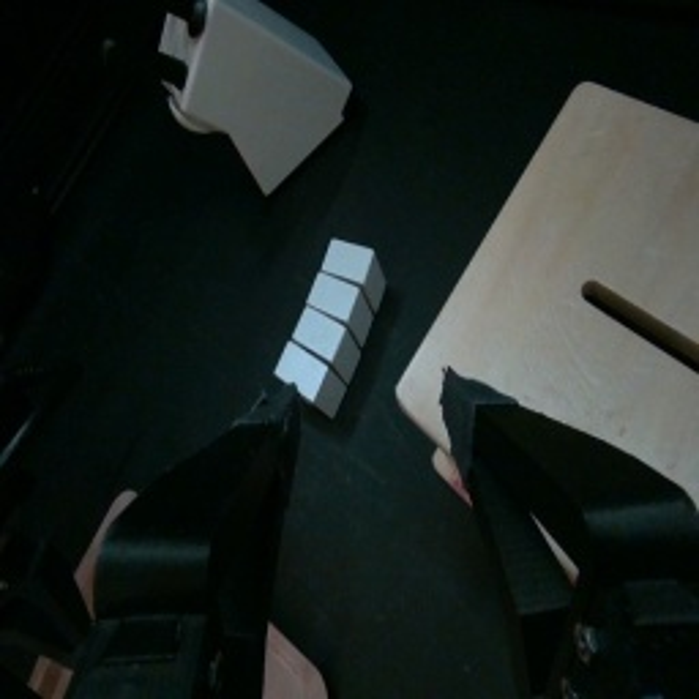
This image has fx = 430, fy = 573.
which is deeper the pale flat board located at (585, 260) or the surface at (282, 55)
the surface at (282, 55)
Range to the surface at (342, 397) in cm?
about 30.4 cm
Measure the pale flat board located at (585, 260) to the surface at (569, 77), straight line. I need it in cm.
about 18.7 cm
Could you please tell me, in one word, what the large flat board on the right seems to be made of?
Wood
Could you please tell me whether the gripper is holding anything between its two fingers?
No, there is nothing held between the gripper's fingers.
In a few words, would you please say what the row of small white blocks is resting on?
A dark, flat surface
